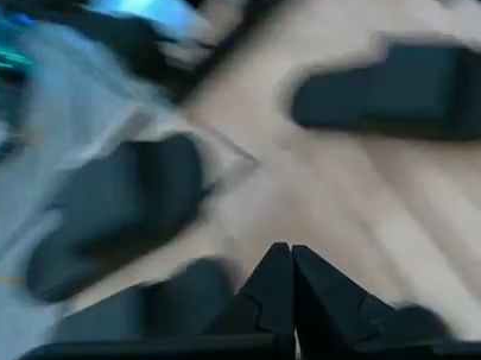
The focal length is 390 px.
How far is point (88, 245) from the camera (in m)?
0.334
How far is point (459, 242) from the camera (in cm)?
32.2
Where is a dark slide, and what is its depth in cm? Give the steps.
Pixel: (441, 93)
Opposite edges: (404, 136), (411, 44)
Span in pixels = sqrt((411 - 404)^2 + (136 - 44)^2) = 92 px
True span ≈ 8.4 cm
Distance from the camera = focal length * true span / span in pixels = 390 * 8.4 / 92 = 35.6 cm
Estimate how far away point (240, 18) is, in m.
0.609
